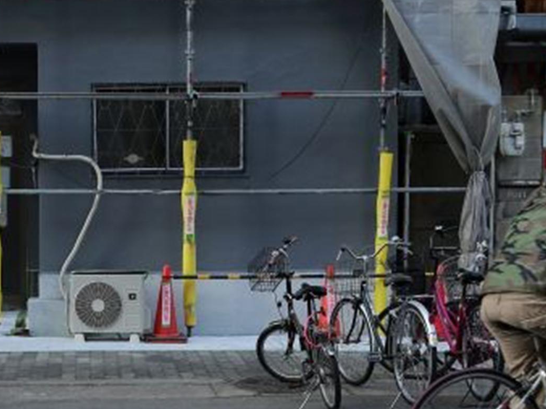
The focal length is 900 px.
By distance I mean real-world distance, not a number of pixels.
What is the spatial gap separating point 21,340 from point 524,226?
248 inches

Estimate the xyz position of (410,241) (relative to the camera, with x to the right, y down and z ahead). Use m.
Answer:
(1.72, 0.47, 11.65)

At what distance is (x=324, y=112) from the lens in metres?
10.3

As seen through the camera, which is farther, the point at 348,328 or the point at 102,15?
the point at 102,15

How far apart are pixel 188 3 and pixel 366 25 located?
2044 mm

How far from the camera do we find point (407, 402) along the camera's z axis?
7.25 metres

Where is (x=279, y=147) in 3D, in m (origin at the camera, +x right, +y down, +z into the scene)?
(0.07, -0.65, 10.30)

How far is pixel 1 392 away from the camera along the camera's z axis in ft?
24.7

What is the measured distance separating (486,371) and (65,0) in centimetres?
692

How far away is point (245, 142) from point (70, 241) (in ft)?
7.46

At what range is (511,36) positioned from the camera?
1050cm

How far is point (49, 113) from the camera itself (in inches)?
390

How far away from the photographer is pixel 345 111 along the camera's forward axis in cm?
1034

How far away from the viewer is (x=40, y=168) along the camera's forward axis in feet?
32.8

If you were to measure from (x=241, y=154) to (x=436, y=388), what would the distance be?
19.6 ft

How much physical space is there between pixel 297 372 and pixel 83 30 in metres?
4.56

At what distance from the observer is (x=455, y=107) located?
9756mm

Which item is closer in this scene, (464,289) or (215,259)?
(464,289)

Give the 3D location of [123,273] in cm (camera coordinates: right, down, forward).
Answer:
(-159, 74, 955)

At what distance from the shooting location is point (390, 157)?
9.97m
